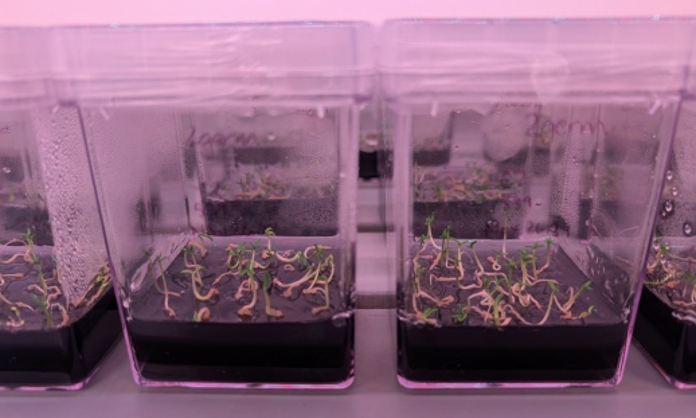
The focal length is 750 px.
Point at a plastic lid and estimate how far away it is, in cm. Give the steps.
Pixel: (212, 61)
Opposite edges: (54, 66), (371, 58)
Size in pixels = sqrt((371 - 54)^2 + (66 - 58)^2) = 317 px
Actual size: about 7.8 cm
Distance from the camera = focal length * actual size / size in pixels = 750 * 7.8 / 317 = 18.5 cm
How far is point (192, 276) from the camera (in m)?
0.22
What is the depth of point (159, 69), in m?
0.18
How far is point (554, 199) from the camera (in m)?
0.23
